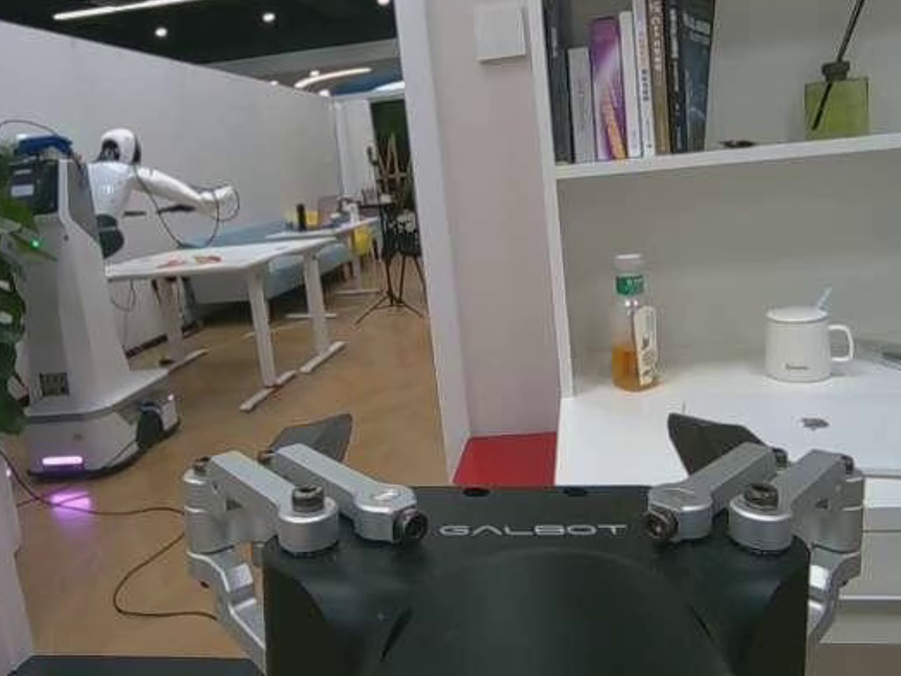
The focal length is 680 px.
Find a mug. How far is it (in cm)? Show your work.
Position in the image: (807, 342)
Edges: (810, 307), (810, 380)
Size in pixels = 380 - 307 = 73 px
Physical size: about 10.2 cm
Distance = focal length * physical size / size in pixels = 680 * 10.2 / 73 = 95.0 cm
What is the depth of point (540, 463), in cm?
114.7
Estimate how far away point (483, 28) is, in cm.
114.7
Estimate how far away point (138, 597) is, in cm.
186.0
